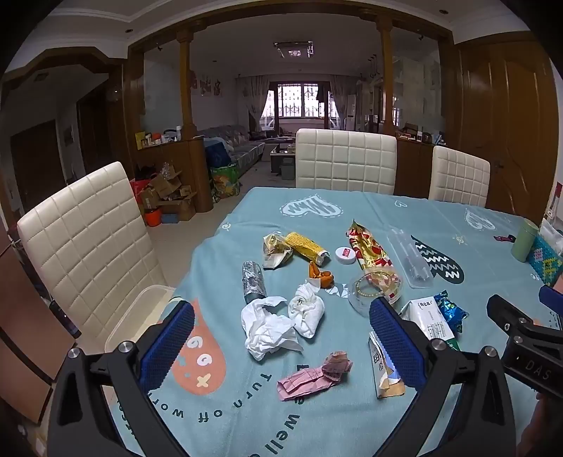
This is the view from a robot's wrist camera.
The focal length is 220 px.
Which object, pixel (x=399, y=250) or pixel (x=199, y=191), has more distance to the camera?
Pixel (x=199, y=191)

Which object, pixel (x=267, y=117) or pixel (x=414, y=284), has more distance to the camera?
Pixel (x=267, y=117)

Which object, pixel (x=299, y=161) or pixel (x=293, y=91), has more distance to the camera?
Pixel (x=293, y=91)

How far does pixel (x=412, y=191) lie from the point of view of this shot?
1.90 meters

